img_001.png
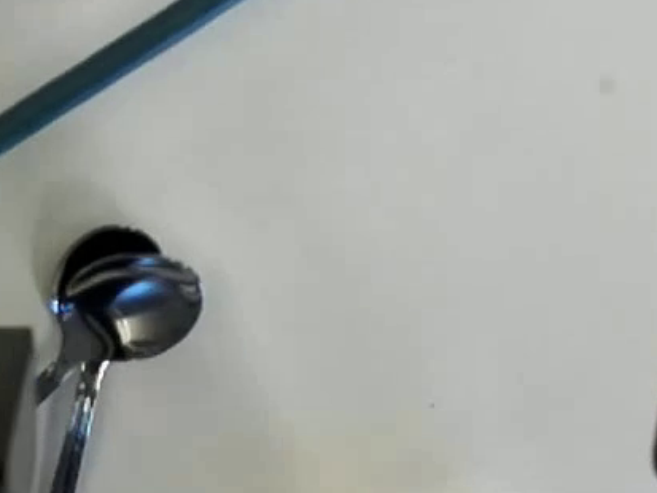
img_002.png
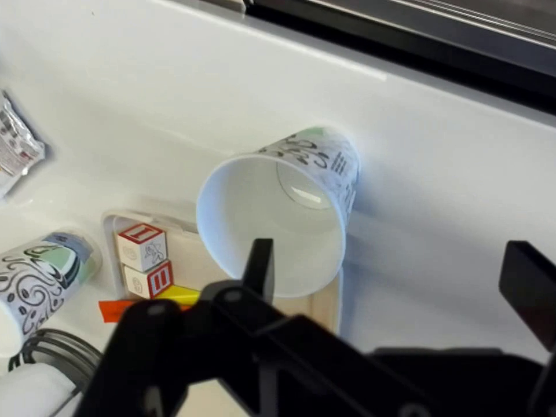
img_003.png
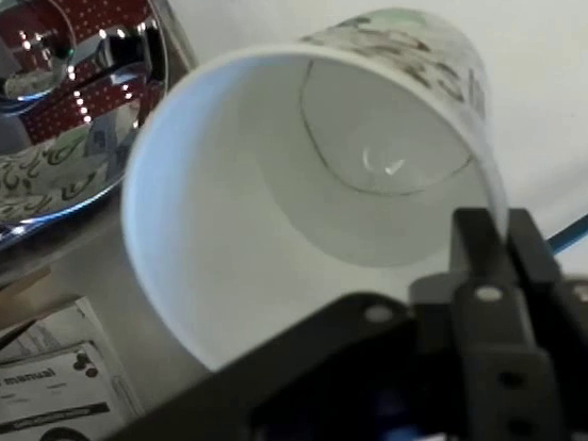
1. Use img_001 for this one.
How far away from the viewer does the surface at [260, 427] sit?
around 36.4 cm
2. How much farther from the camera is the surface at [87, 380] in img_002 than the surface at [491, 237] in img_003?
37.3 cm
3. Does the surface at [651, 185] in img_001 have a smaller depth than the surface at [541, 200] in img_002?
no
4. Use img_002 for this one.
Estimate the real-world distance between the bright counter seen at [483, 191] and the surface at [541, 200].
around 3.7 cm
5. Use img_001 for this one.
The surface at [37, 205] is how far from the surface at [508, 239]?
around 13.3 cm
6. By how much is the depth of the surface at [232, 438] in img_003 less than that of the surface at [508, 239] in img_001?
24.3 cm
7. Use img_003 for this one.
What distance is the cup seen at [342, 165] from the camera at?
around 26.0 cm
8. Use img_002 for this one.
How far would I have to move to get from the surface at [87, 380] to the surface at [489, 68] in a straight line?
around 53.6 cm
